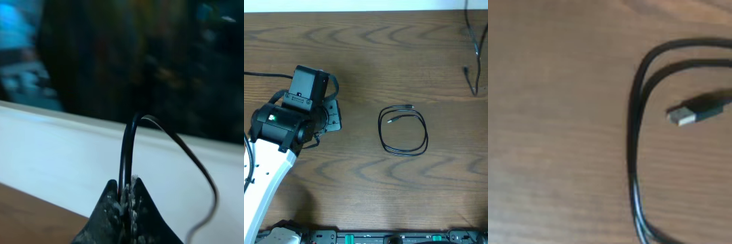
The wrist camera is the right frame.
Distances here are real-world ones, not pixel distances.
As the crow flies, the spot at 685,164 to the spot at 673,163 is 0.9 cm.
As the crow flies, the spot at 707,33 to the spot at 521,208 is 17.4 cm.
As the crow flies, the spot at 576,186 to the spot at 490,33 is 11.3 cm.
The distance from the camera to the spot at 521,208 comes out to 30.5 cm.
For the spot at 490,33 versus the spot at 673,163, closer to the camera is the spot at 490,33.
